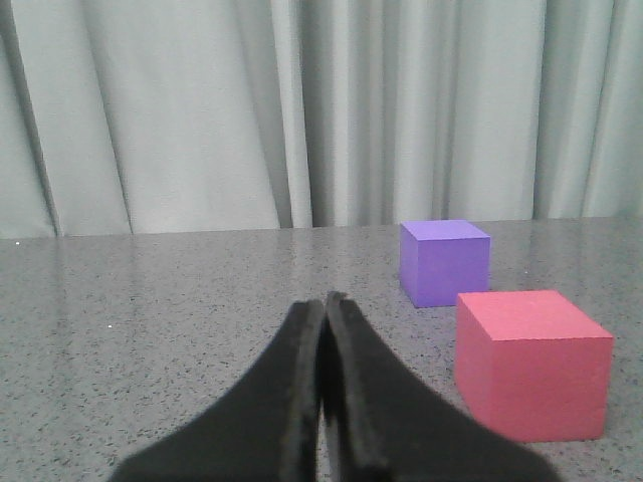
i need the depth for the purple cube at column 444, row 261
Approx. 40.6 cm
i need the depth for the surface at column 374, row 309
Approx. 41.3 cm
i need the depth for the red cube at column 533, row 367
Approx. 24.5 cm
